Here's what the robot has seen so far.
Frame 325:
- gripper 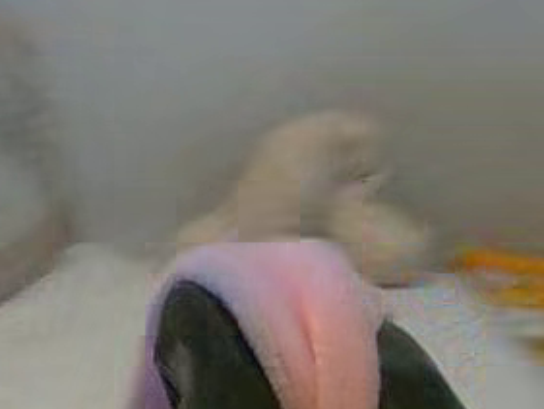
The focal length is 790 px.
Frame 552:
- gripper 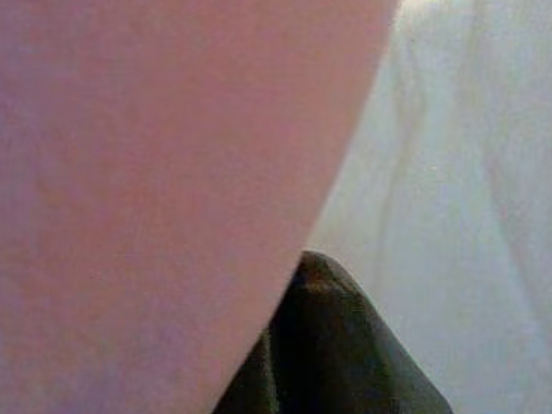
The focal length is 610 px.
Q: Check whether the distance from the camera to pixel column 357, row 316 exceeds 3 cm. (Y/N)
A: Y
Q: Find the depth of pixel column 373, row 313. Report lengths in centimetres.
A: 7.4 cm
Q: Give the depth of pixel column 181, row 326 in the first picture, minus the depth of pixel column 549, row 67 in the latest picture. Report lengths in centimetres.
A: -13.4 cm
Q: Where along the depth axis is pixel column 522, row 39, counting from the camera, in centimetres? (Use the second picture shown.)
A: 23.2 cm
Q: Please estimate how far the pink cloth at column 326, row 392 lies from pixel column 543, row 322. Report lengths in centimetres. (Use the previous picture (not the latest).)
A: 121.1 cm
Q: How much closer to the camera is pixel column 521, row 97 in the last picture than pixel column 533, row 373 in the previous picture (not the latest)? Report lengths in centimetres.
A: 72.4 cm
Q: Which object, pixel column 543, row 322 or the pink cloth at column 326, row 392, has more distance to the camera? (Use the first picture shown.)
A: pixel column 543, row 322
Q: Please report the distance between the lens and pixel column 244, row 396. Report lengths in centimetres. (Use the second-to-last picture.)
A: 6.9 cm
